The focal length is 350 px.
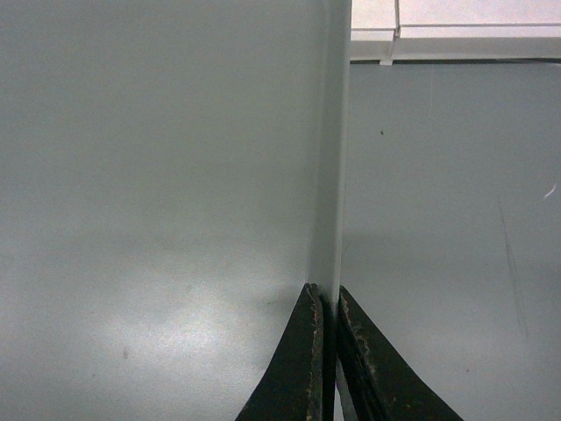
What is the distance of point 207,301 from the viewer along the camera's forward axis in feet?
0.365

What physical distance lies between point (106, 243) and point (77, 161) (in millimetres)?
36

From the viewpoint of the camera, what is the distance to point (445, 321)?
3.058 ft

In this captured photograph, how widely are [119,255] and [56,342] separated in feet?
0.107

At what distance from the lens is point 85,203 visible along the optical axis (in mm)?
126

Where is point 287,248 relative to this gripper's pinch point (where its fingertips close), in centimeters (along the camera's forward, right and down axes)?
(1.1, -0.9, -1.3)

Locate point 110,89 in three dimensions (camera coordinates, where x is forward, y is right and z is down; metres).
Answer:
(0.141, -0.071, -0.052)

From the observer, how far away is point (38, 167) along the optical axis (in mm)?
132

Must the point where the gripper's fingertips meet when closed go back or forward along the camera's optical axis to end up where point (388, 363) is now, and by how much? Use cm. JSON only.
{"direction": "back", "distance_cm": 3.3}

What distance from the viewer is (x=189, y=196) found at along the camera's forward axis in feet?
0.409

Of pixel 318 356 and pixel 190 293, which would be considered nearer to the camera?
pixel 318 356

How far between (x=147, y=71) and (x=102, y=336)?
102 millimetres

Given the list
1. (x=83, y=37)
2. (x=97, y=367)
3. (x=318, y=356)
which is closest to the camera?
(x=318, y=356)

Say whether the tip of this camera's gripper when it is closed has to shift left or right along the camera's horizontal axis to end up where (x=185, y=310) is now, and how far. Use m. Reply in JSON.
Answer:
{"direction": "left", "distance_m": 0.041}

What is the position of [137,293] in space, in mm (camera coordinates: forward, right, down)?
(114, -49, 25)

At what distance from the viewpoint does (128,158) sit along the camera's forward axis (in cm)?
13.1

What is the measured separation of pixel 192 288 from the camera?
4.45 inches

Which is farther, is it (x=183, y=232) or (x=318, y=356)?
(x=183, y=232)

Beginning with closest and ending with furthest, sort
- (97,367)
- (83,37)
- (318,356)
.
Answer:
(318,356), (97,367), (83,37)

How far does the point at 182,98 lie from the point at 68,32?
0.065m

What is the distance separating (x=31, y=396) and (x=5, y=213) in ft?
0.208

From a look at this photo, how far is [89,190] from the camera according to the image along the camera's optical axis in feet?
0.418

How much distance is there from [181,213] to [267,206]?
1.22 inches

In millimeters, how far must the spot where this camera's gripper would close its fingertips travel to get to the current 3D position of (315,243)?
16

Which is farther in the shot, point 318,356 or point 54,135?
point 54,135

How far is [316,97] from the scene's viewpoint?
0.427 feet

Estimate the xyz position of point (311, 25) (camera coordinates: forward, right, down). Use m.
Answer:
(0.139, 0.010, -0.076)
